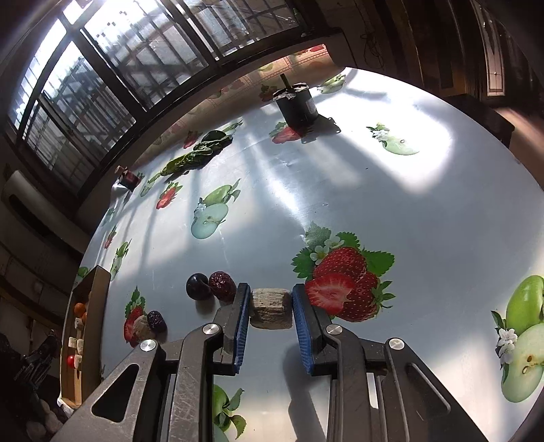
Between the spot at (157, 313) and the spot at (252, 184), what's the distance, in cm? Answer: Around 19.4 cm.
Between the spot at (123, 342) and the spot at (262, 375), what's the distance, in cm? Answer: Around 22.2 cm.
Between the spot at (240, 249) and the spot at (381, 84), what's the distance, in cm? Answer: Around 31.8 cm.
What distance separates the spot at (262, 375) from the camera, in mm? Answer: The spot at (262, 375) sits about 128 mm away.
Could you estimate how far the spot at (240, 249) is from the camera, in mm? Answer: Roughly 208 mm from the viewpoint.
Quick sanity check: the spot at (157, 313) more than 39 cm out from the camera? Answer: no
